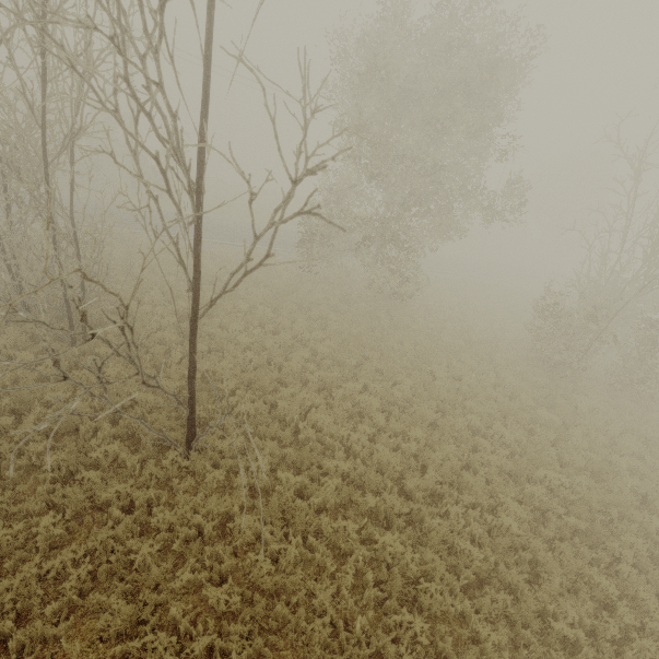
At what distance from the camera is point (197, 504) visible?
696cm

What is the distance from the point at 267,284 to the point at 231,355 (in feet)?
25.1

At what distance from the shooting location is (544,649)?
618cm

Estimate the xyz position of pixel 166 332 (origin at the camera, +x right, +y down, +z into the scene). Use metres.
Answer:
(-5.53, 0.12, 11.79)

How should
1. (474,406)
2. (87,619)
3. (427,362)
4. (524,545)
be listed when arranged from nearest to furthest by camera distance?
(87,619) → (524,545) → (474,406) → (427,362)

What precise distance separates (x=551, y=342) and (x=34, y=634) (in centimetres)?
1794

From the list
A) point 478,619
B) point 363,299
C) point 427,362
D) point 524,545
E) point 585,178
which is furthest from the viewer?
point 585,178

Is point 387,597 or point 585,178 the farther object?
point 585,178

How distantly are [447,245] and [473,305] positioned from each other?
22.1 metres

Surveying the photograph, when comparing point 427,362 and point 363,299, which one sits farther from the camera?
point 363,299

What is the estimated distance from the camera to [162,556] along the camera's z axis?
20.7 feet

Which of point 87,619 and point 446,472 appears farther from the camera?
point 446,472

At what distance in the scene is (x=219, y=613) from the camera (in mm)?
5786

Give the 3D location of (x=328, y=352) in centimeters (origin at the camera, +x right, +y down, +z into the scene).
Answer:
(-5, 90, 1364)

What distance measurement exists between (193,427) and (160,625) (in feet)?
11.2

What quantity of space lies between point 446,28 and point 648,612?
20137 mm

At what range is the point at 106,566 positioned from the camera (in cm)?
585

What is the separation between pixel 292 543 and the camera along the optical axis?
643 centimetres

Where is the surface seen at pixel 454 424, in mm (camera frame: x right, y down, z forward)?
(3808, 2918, 10741)

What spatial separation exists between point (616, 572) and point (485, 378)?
7.50 m

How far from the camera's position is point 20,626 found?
16.7 feet

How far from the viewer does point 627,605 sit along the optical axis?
747cm
